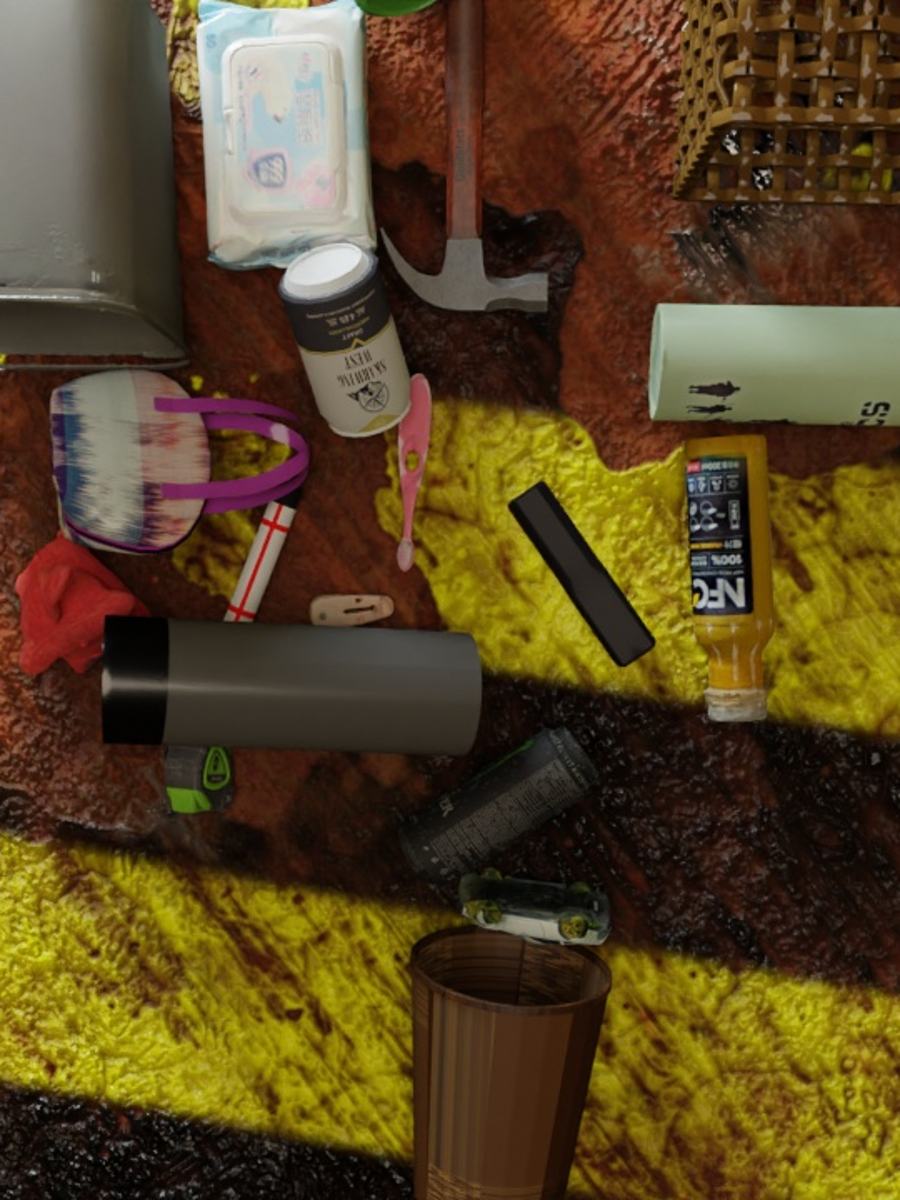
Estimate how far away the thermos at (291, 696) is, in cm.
99.4
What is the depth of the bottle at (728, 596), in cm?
100.7
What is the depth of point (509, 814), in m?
1.006
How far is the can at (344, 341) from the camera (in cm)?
99.6
